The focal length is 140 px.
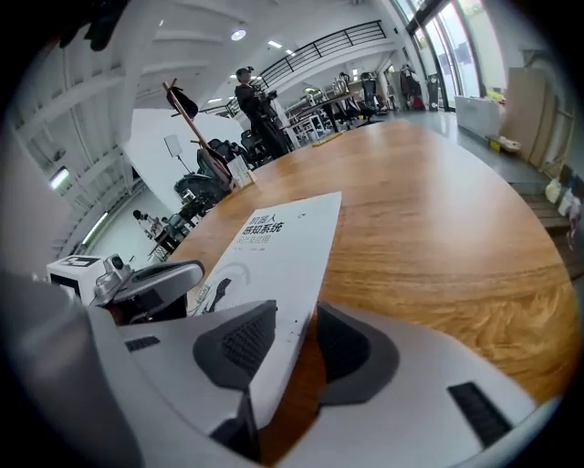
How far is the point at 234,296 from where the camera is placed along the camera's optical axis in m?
0.153

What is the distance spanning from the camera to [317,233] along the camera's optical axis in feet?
0.558

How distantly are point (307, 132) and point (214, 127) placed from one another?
9.632ft

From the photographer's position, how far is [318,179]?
28.9 cm

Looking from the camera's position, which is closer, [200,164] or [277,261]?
[277,261]

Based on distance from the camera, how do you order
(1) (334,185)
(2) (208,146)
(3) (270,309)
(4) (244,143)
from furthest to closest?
(4) (244,143)
(2) (208,146)
(1) (334,185)
(3) (270,309)

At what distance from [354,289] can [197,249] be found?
0.416m

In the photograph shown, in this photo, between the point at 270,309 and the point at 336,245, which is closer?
the point at 270,309

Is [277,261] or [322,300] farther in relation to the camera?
[277,261]

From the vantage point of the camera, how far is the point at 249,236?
238 mm

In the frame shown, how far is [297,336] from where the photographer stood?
9.6 cm

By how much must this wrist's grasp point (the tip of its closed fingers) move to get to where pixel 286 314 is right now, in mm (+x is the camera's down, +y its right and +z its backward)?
(19, -1, -7)

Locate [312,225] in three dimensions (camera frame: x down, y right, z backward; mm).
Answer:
(-12, 23, -185)

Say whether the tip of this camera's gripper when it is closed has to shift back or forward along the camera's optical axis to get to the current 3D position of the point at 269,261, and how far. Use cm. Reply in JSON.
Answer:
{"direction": "forward", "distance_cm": 6.5}

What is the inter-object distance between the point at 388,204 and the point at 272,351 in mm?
195

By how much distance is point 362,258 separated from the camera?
0.120 m

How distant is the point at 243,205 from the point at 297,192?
0.212m

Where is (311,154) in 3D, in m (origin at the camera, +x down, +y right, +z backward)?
(-0.312, 0.062, -0.496)

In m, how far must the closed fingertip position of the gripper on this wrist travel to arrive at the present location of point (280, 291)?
0.029

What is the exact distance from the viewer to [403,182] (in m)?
0.160

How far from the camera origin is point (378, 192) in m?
0.171

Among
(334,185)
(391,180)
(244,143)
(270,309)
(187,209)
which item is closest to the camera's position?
(270,309)

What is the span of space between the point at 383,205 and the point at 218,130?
16.340 feet

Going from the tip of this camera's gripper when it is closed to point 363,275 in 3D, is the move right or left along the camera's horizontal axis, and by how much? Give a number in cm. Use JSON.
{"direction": "right", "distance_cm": 6.5}

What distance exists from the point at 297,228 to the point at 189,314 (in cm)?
21.1

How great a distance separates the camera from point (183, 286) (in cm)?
11.7

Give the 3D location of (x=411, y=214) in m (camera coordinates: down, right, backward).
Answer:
(-0.022, 0.124, -0.123)
